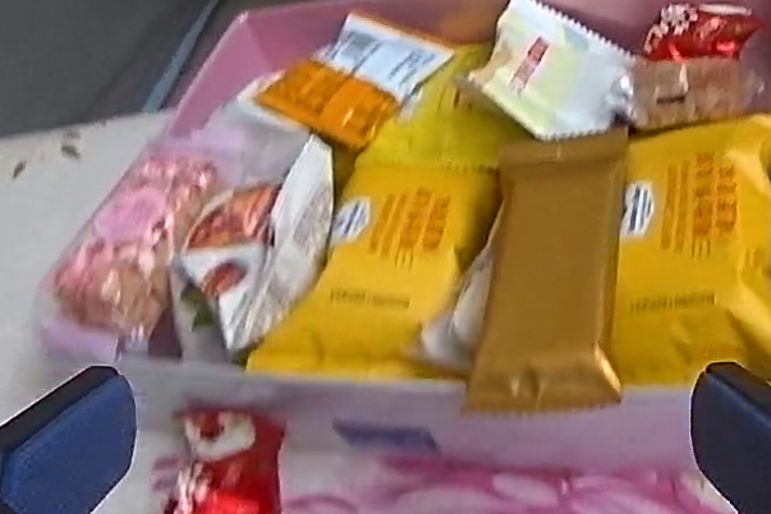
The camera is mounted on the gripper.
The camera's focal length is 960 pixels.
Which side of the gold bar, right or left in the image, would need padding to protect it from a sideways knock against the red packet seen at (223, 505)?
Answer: left
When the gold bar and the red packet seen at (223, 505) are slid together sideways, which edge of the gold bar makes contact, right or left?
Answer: left
